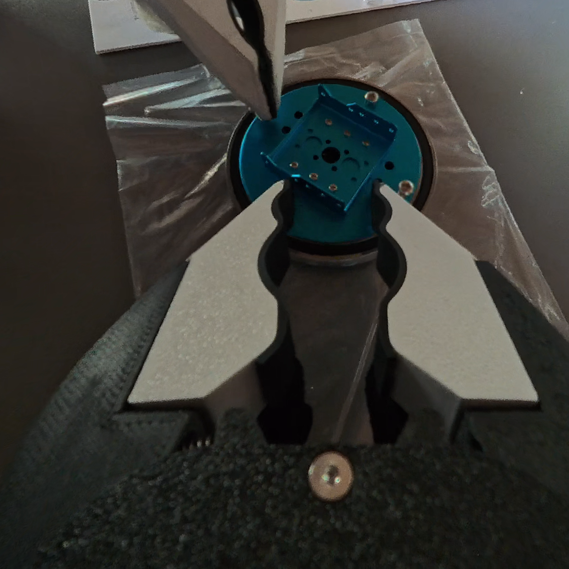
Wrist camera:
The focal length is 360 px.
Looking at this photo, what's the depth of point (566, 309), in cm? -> about 15.2 cm
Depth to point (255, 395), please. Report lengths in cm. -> about 7.6 cm
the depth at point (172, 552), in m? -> about 0.051 m
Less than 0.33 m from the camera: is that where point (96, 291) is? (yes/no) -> yes
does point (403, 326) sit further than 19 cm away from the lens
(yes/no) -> no
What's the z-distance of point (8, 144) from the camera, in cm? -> about 18.2 cm
